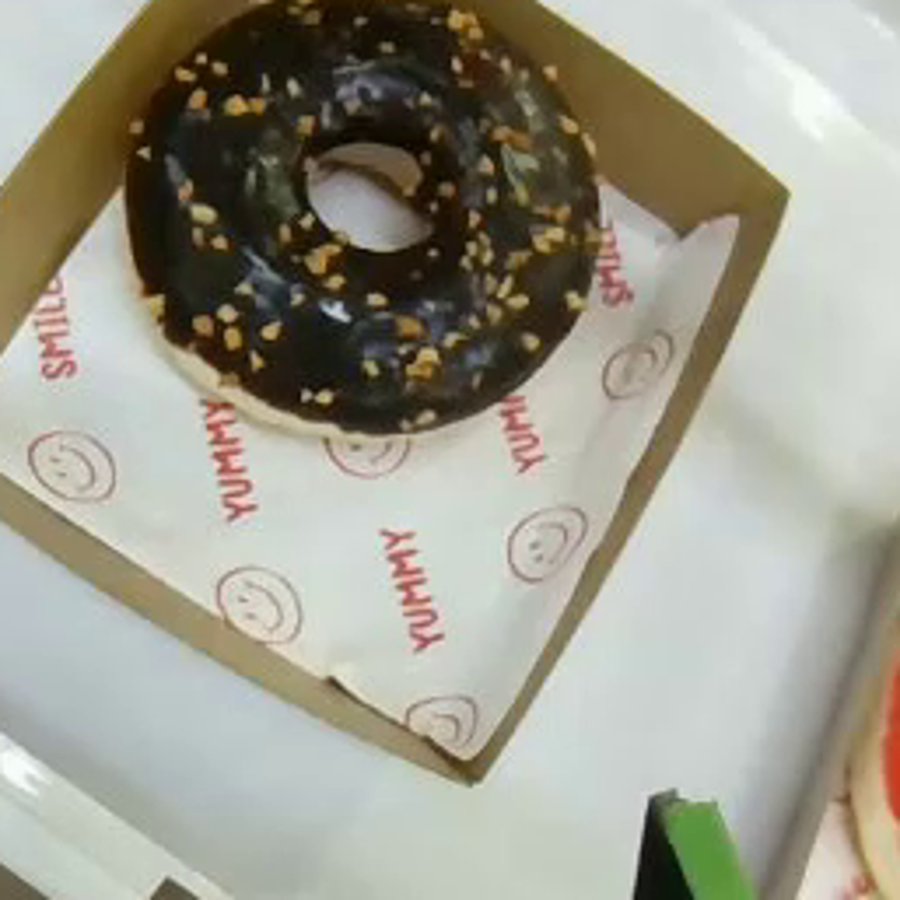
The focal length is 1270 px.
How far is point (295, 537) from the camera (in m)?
0.246
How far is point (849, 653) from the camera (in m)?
0.263
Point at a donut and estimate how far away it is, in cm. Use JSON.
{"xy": [320, 330], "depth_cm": 22.2}
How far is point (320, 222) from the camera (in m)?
0.230
